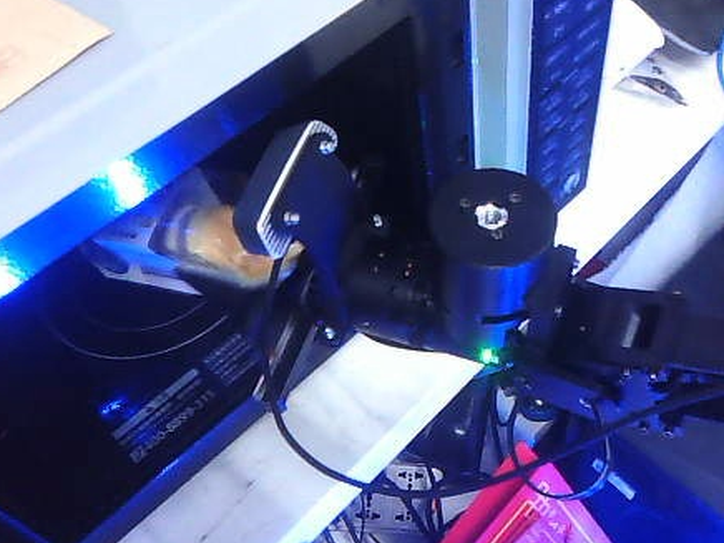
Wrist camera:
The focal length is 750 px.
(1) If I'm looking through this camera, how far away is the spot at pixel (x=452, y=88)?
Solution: 43.0 cm
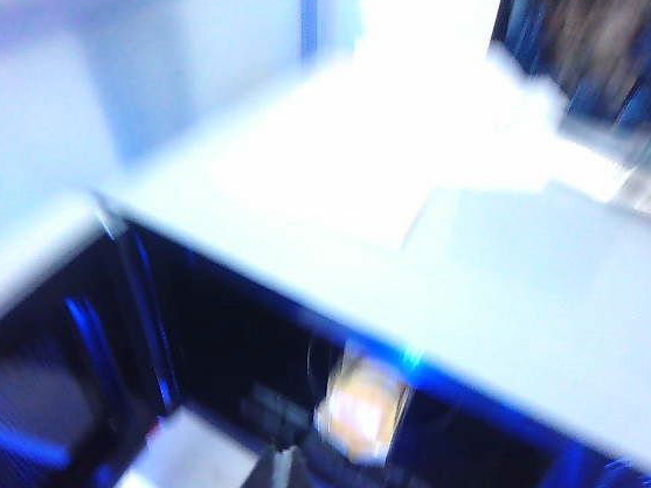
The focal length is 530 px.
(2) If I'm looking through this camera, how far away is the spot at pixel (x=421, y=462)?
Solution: 46.2 cm
